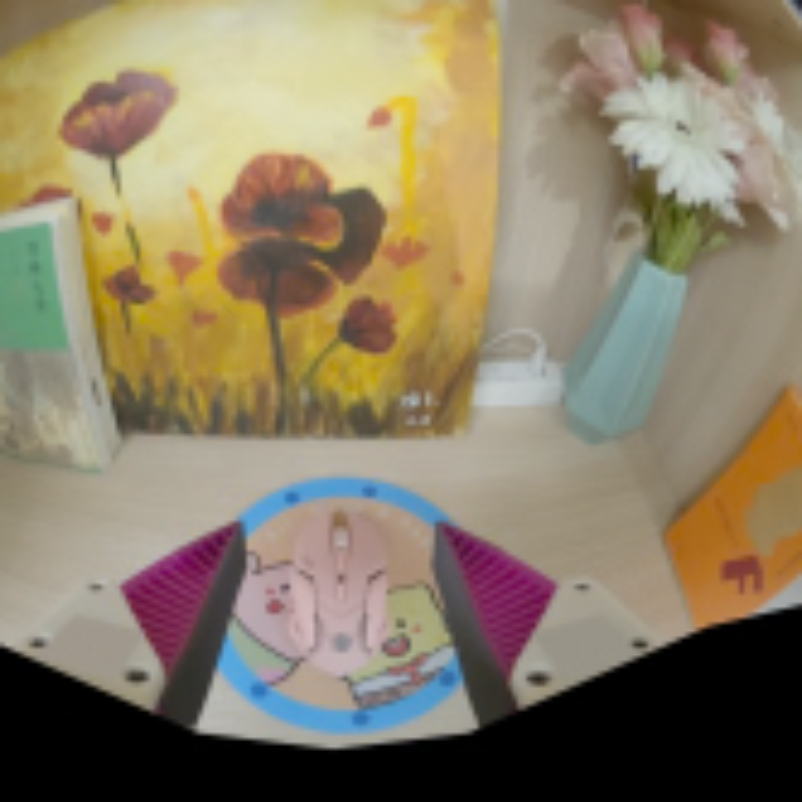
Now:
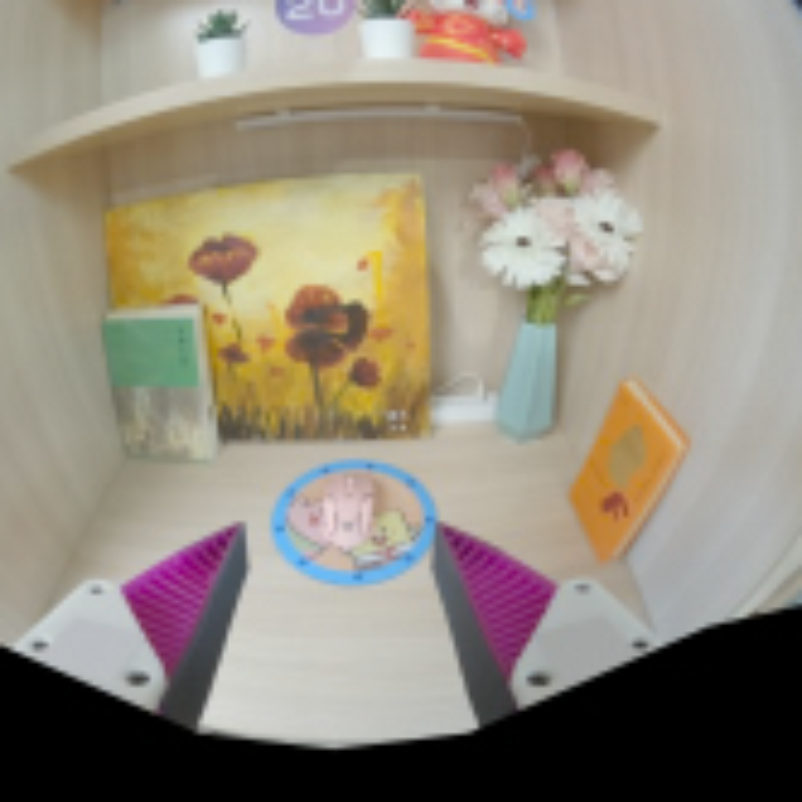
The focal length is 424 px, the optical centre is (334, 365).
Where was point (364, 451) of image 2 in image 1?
[359, 461]
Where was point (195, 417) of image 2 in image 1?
[70, 400]
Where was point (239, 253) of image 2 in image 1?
[141, 101]
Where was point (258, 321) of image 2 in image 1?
[170, 224]
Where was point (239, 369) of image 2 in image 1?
[136, 314]
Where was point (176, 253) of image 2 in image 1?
[44, 118]
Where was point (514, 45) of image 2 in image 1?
out of view
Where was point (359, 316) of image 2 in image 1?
[366, 216]
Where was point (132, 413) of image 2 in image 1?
out of view
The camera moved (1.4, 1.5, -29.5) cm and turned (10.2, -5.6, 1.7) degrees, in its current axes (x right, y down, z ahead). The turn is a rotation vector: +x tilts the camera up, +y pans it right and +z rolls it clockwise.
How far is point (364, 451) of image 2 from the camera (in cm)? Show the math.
Match in image 1: (359, 461)
Lens distortion: small
Corrected for the turn = (359, 461) rotated by (-10.2, 5.6, -1.7) degrees = (408, 545)
Disparity in y = 545 - 451 = 94 px
Pixels from centre = 545 - 365 = 180 px
Depth = (focal length * move down - pixels from centre * move ahead) / disparity = (424 * 1.5 - 180 * (-29.5)) / 94 = (636 - (-5310)) / 94 = 5946 / 94 = 63.3 cm
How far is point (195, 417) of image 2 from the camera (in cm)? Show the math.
Match in image 1: (70, 400)
Lens distortion: too large to triangulate
Depth: about 62.2 cm
